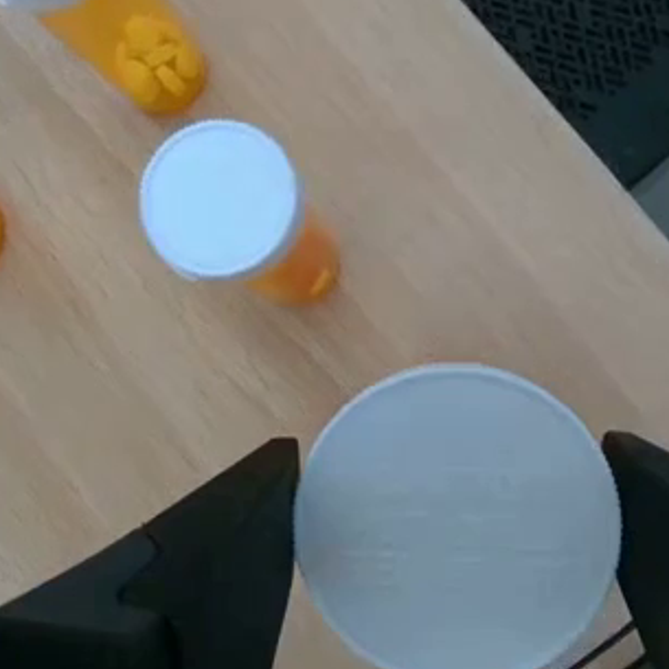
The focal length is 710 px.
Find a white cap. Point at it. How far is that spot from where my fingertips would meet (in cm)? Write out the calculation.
Where the fingertips would meet: pixel (453, 466), depth: about 10.9 cm
White cap: pixel (459, 527), depth: about 9.2 cm
Ahead = object depth - fingertip depth = 9.2 - 10.9 = -1.7 cm
Right of the fingertips: about -0.1 cm
Down from the fingertips: about 0.5 cm
Straight-line distance = sqrt(ahead^2 + right^2 + down^2) = sqrt((-1.7)^2 + (-0.1)^2 + 0.5^2) = 1.8 cm
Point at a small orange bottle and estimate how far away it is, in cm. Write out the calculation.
Pixel: (231, 224)
Edge pixels: (165, 260), (299, 188)
Apparent span = sqrt((299 - 165)^2 + (260 - 188)^2) = 152 px
Physical span: about 2.5 cm
Depth = focal length * physical span / apparent span = 710 * 2.5 / 152 = 11.7 cm
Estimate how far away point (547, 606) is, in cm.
9.1
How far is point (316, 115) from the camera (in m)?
0.18
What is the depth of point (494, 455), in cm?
9.2
